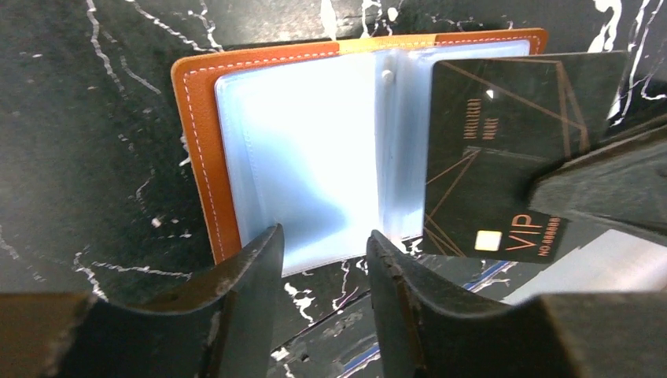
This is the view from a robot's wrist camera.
<question>Quick one: the black card relative to the gripper fingertips, in inches, axes x right, y down, z forward?</question>
<answer>(2.5, -1.7, -1.7)</answer>
